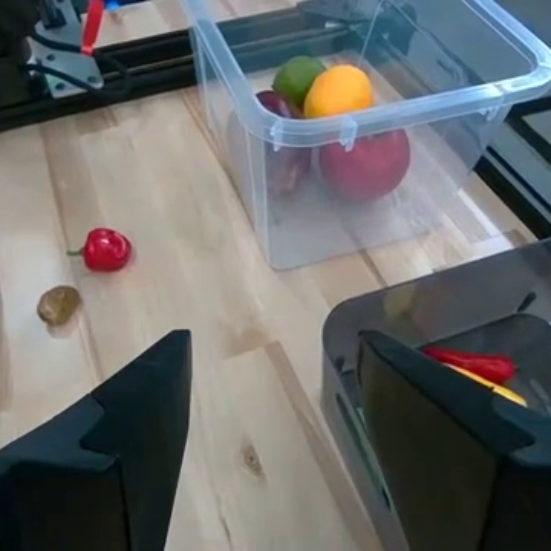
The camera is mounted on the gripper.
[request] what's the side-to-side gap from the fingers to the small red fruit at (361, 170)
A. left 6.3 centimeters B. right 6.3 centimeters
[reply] B
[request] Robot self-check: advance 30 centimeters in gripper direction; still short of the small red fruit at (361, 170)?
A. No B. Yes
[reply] A
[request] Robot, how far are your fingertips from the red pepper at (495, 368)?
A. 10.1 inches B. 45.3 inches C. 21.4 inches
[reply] A
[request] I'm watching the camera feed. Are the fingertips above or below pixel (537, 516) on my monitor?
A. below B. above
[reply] B
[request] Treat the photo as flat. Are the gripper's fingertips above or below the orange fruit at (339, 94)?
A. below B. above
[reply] A
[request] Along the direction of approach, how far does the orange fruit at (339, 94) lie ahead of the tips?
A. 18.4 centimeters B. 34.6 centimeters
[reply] B
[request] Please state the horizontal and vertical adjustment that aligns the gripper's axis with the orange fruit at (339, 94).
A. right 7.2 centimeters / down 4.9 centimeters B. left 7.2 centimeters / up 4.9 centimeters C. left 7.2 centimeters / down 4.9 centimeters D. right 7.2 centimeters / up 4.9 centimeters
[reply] D
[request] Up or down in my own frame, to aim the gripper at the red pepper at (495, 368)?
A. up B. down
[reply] B
